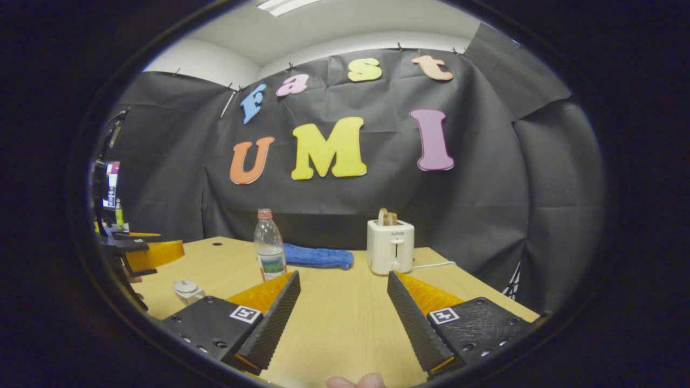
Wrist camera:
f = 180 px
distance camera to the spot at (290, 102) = 31 in
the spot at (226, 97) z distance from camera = 38 in
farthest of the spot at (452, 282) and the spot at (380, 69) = The spot at (380, 69)
